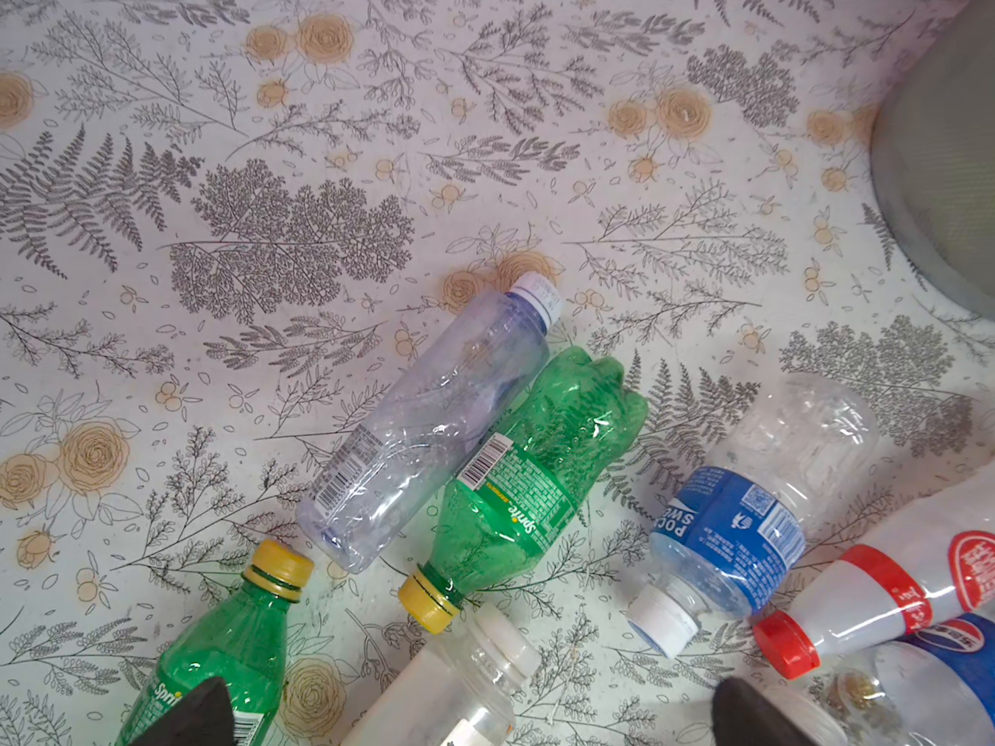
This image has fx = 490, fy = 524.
**If this photo were mirrored horizontally, which would appear on the right, the red cap at [779, 635] or the green Sprite bottle at [529, 476]?**
the green Sprite bottle

**Suppose the red cap at [779, 635] is rotated so it points at the green Sprite bottle at [529, 476]. Does it then point left or right in the camera's view?**
left

**If you rotated this photo by 180 degrees, would the white cap at [661, 623] be the lower of the two, compared with the green Sprite bottle at [529, 476]?**
no

